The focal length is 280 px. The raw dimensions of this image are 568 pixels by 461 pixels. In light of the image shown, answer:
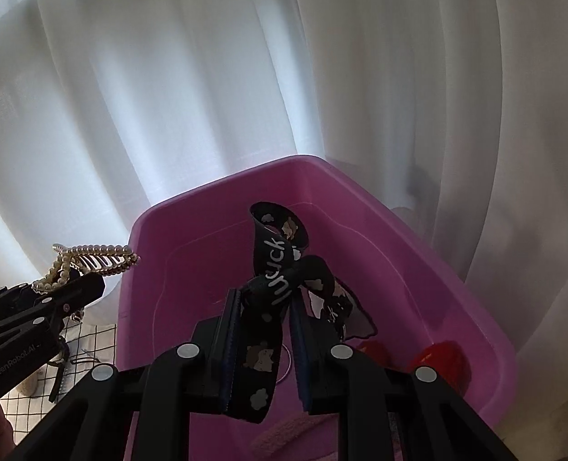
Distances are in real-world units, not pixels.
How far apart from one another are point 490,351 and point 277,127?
1.080ft

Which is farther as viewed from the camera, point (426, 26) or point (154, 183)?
point (154, 183)

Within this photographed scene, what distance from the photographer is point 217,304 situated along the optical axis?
1.328 feet

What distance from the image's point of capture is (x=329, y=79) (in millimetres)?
266

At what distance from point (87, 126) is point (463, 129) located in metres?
0.41

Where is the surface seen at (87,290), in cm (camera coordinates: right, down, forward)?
(-12.9, 4.0, 14.9)

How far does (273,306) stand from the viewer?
111 millimetres

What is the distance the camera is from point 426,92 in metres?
0.27

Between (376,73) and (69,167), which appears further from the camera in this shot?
(69,167)

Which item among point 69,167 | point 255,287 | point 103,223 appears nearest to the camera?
point 255,287

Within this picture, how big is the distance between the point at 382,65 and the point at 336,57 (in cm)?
6.0

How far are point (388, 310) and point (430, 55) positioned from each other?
0.27 m

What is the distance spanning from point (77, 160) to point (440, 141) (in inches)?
19.11

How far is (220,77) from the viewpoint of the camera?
0.925ft

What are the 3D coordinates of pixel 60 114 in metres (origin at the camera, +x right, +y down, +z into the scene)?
(-0.307, -0.165, 0.272)

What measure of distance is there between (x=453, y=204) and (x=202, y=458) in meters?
0.34

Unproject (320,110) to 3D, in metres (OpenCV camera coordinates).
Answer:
(0.044, -0.136, 0.296)

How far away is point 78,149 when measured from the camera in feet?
1.04

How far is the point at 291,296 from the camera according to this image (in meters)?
0.11

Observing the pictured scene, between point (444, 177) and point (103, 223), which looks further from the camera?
point (103, 223)

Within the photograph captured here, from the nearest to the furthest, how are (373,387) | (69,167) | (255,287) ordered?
1. (373,387)
2. (255,287)
3. (69,167)

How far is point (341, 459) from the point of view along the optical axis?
4.5cm

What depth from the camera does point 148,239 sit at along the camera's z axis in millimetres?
321
